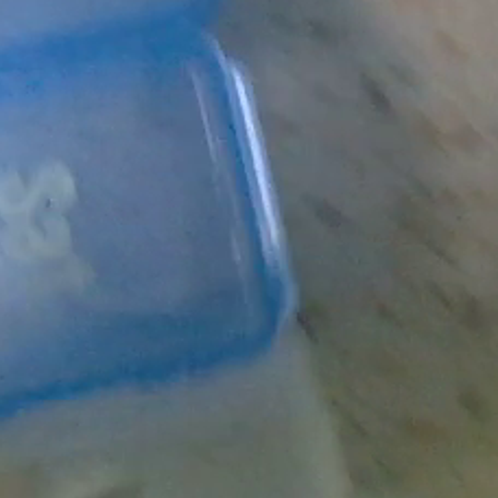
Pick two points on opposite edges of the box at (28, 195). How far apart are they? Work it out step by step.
True span ≈ 2.9 cm
Opposite edges: (4, 77), (70, 395)
Apparent span = √((70 - 4)² + (395 - 77)²) = 325 px
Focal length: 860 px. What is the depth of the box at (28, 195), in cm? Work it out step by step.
Distance = focal length · true span / apparent span = 860 · 2.9 / 325 = 7.7 cm
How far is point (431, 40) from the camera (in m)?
0.09
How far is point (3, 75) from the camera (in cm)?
7.5
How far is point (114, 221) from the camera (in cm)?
7.6
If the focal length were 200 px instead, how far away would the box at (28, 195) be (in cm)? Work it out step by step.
Distance = focal length · true span / apparent span = 200 · 2.9 / 325 = 1.8 cm
